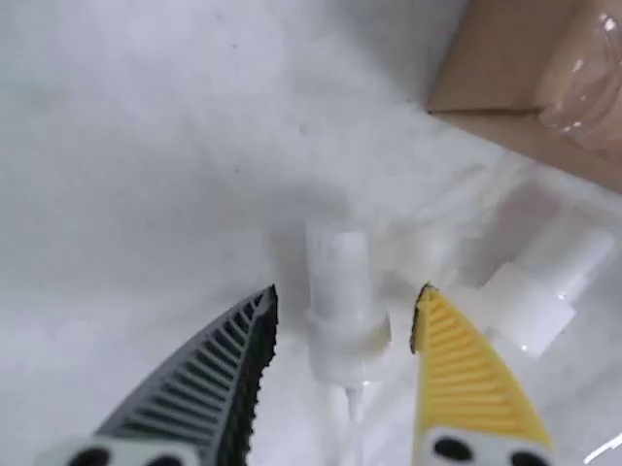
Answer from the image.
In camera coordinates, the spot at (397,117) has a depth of 0.13 m.
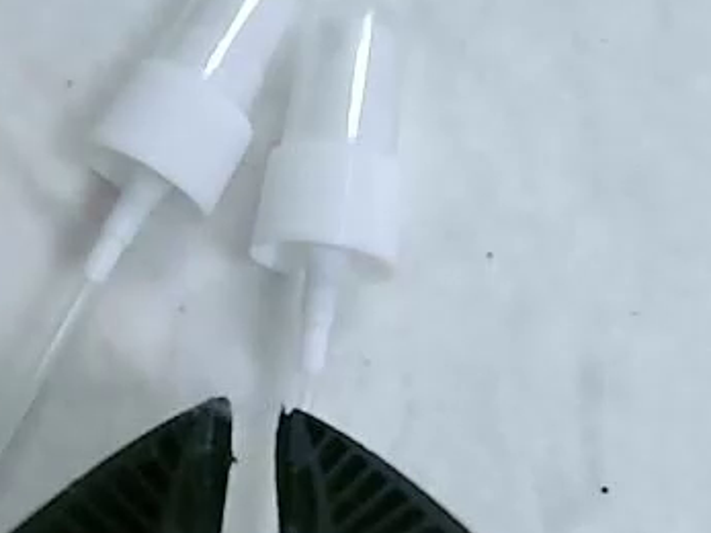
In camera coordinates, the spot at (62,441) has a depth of 0.15 m.
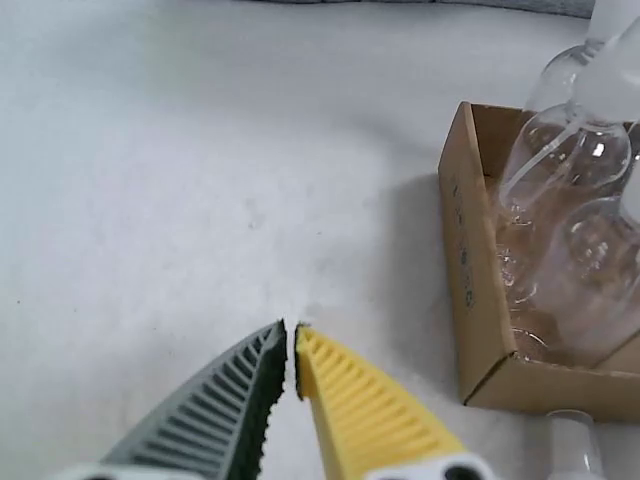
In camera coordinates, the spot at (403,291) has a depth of 0.25 m.
